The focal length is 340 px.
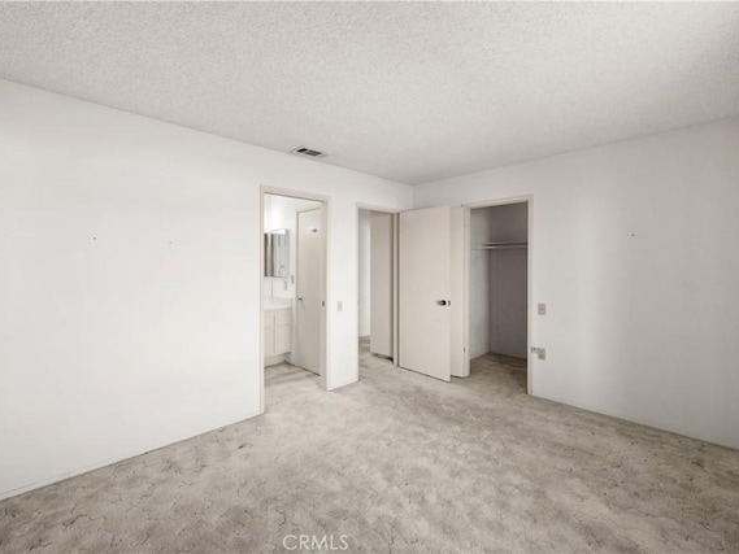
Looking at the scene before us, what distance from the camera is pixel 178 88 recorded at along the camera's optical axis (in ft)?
7.16

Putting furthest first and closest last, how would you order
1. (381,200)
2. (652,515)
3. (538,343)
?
(381,200) > (538,343) > (652,515)

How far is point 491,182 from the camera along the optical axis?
3.99 metres

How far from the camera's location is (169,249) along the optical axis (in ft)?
8.78

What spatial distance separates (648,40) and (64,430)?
13.4 ft

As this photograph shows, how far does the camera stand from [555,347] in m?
3.55

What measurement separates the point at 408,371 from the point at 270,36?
3.87 meters

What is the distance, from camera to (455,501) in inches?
79.9

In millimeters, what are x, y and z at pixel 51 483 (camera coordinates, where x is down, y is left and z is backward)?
(1333, 2053, -2191)

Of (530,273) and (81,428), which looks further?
(530,273)

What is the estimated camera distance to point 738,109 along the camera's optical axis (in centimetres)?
248

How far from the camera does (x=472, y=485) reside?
2171 mm

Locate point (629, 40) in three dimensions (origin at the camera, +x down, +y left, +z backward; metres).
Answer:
(-1.18, -1.30, -1.72)

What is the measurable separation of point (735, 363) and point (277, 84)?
3.88 metres

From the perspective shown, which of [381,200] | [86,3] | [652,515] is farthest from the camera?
[381,200]

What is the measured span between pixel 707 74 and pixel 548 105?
831 millimetres

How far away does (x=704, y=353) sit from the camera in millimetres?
2748

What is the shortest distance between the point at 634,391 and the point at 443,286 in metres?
2.04

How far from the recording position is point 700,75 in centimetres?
205

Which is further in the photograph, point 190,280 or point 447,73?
point 190,280

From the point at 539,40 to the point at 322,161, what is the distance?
7.79ft

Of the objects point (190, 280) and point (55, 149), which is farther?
point (190, 280)

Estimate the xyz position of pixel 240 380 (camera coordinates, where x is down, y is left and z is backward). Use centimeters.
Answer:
(94, 117, -309)
